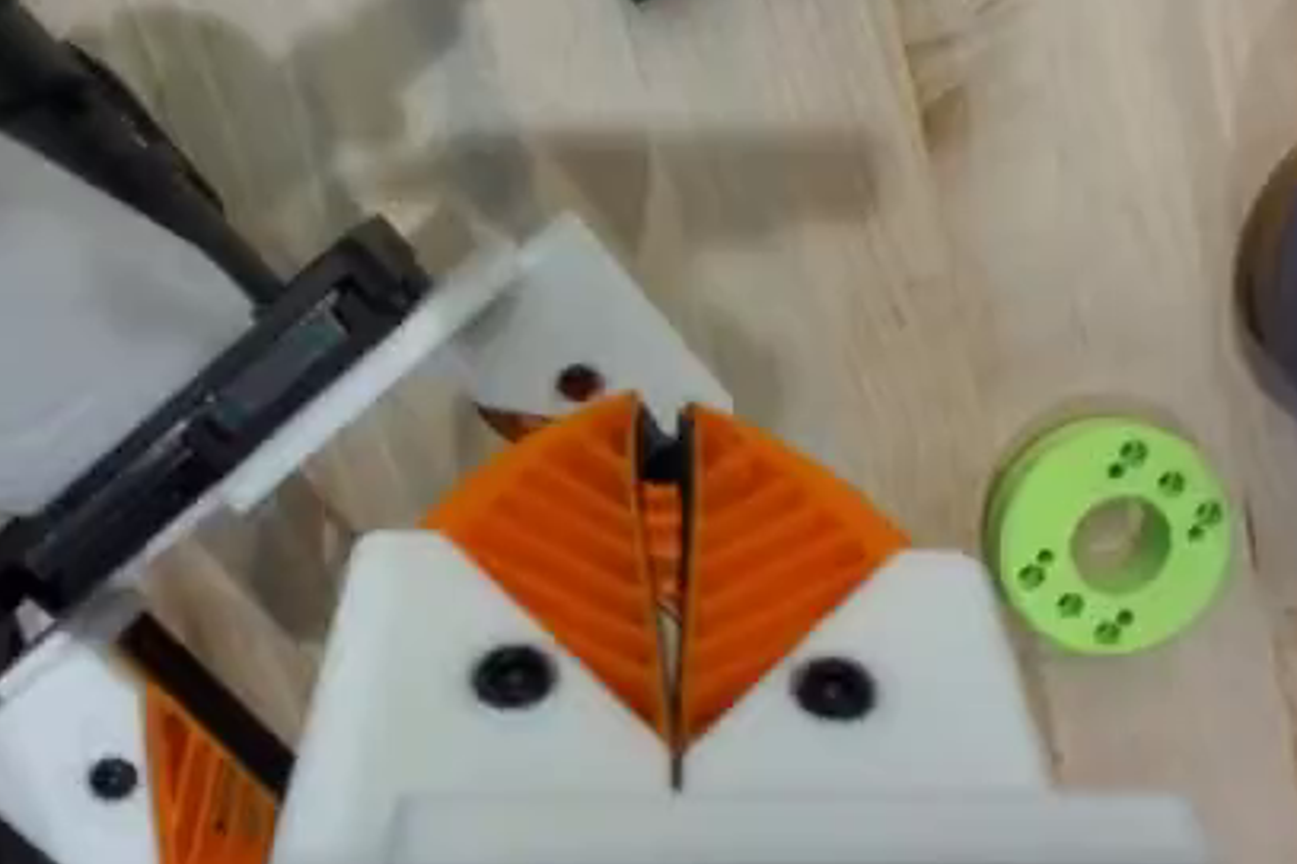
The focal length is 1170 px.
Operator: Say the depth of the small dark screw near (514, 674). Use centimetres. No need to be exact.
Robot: Looks like 14 centimetres.
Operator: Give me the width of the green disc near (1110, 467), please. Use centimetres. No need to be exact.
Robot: About 8 centimetres, judging by the image.
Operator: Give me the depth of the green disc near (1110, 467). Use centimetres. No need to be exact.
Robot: Approximately 42 centimetres.
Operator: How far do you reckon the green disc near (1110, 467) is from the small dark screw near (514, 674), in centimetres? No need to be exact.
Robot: Around 34 centimetres, point to point.
